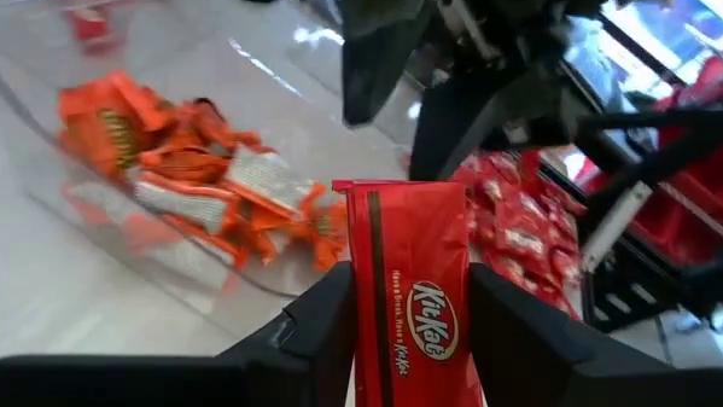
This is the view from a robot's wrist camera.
1. Distance of the spot at pixel <541, 47> from the lens in m? Answer in JSON.
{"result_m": 0.184}
2. Distance of the spot at pixel <301, 308> from the lens in m? Answer in JSON.
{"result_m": 0.075}
3. Distance of the spot at pixel <3, 157> from the lens in m? Answer in JSON.
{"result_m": 0.256}
4. Distance of the spot at pixel <348, 22> from the lens in m? Answer in JSON.
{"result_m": 0.149}
5. Distance of the spot at pixel <548, 346> from the lens in m? Answer in JSON.
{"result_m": 0.061}
6. Distance of the spot at pixel <30, 128> from the lens in m? Answer in JSON.
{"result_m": 0.277}
7. distance camera the spot at pixel <227, 337>
Use m. Answer in JSON.
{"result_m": 0.260}
8. For the log: distance between the spot at pixel <348, 22> and the spot at pixel <3, 157> in m? Answer in JSON.
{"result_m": 0.259}
